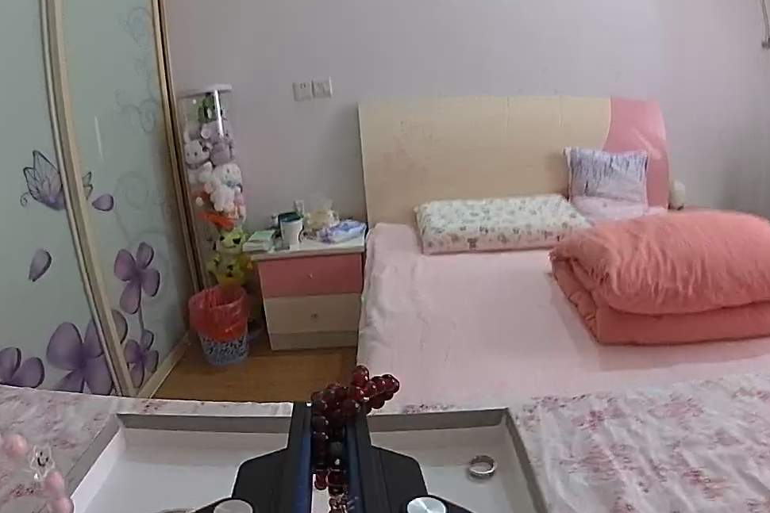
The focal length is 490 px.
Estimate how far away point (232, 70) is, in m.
2.097
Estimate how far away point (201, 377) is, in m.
2.009
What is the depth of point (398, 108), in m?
2.027
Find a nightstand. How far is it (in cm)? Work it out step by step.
Location: (313, 284)
Edge pixels: (306, 240), (315, 347)
Size in pixels = sqrt((315 - 306)^2 + (347 - 240)^2) = 107 px
Physical size: about 46.9 cm
Depth = focal length * physical size / size in pixels = 490 * 46.9 / 107 = 214.8 cm
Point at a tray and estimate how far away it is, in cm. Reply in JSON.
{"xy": [159, 463], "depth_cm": 37.3}
